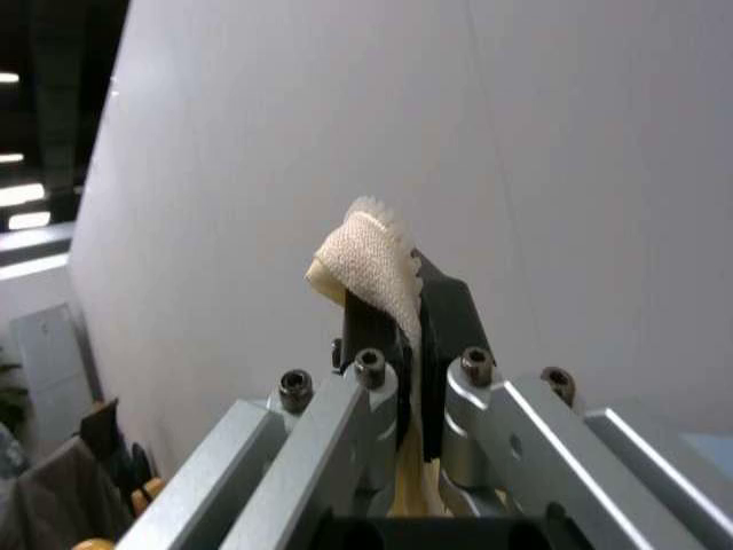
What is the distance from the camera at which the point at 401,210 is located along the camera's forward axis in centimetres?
70.3

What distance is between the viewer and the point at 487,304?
623 millimetres

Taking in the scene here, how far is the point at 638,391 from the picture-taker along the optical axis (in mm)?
494
